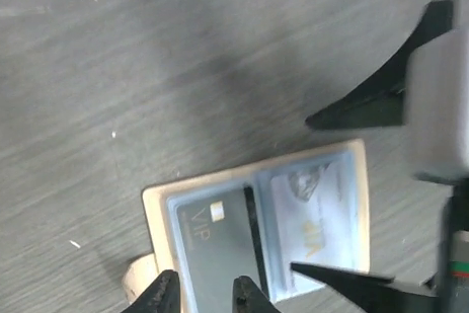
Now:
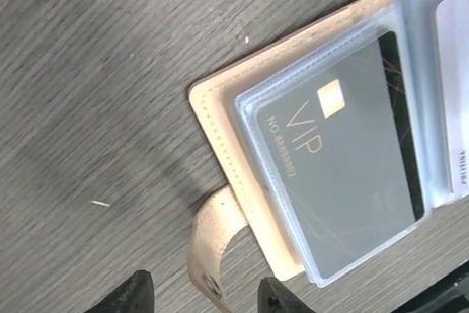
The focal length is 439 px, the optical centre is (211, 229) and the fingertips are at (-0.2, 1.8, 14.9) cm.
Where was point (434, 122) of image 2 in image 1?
[274, 243]
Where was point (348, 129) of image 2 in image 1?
[225, 231]
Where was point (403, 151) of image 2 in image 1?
[257, 256]
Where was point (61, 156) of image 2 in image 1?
[64, 208]
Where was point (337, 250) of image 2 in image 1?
[214, 310]
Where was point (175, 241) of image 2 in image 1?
[111, 283]
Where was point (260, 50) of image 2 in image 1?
[183, 179]
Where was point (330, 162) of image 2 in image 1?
[212, 248]
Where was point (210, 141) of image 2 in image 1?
[148, 221]
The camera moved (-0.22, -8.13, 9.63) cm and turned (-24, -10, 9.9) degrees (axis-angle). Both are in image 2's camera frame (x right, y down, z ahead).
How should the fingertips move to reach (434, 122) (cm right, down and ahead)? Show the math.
In image 1: (274, 243)
Lens distortion: small
Without the rotation = (274, 243) rotated by (24, 10, -9.9) degrees = (349, 26)
Disparity in y = 26 - 122 = -96 px
Pixels from centre = 26 - 229 = -203 px
Depth = (focal length * move down - pixels from centre * move ahead) / disparity = (439 * (-8.13) - (-203) * 9.63) / (-96) = (-3569.07 - (-1954.89)) / (-96) = -1614.18 / (-96) = 16.8 cm
Right of the camera = (x - centre x) * depth / focal length = (434 - 211) * 16.8 / 439 = 8.5 cm
Down from the camera = (y - centre y) * depth / focal length = (122 - 229) * 16.8 / 439 = -4.1 cm
From the fingertips = (right, down, depth) - fingertips = (8.5, -4.1, 16.8) - (-0.2, 1.8, 14.9) = (8.7, -5.9, 1.9) cm
Would the fingertips close on that exact spot? no
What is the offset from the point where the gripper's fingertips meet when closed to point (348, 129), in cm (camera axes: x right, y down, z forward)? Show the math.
In image 1: (225, 231)
Lens distortion: small
Without the rotation = (225, 231) rotated by (24, 10, -9.9) degrees = (292, 24)
Disparity in y = 24 - 129 = -105 px
Pixels from centre = 24 - 229 = -205 px
Depth = (focal length * move down - pixels from centre * move ahead) / disparity = (439 * (-8.13) - (-205) * 9.63) / (-105) = (-3569.07 - (-1974.15)) / (-105) = -1594.92 / (-105) = 15.2 cm
Right of the camera = (x - centre x) * depth / focal length = (348 - 211) * 15.2 / 439 = 4.7 cm
Down from the camera = (y - centre y) * depth / focal length = (129 - 229) * 15.2 / 439 = -3.5 cm
From the fingertips = (right, down, depth) - fingertips = (4.7, -3.5, 15.2) - (-0.2, 1.8, 14.9) = (4.9, -5.3, 0.3) cm
Would the fingertips close on that exact spot? no
